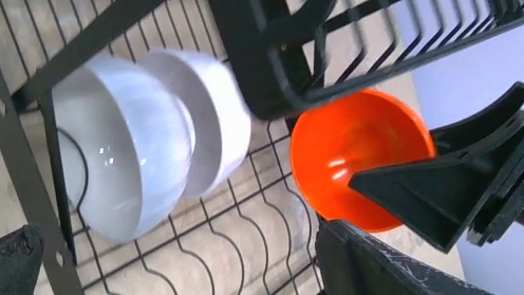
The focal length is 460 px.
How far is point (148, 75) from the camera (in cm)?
26.7
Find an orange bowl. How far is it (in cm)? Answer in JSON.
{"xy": [358, 133], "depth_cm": 33.8}
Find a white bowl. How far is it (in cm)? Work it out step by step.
Location: (197, 77)
Edges: (180, 51), (224, 179)
Apparent span = sqrt((224 - 180)^2 + (179 - 51)^2) = 135 px
Real span ≈ 9.0 cm
Distance = focal length * real span / apparent span = 460 * 9.0 / 135 = 30.7 cm
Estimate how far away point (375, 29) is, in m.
0.674
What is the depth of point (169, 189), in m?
0.258
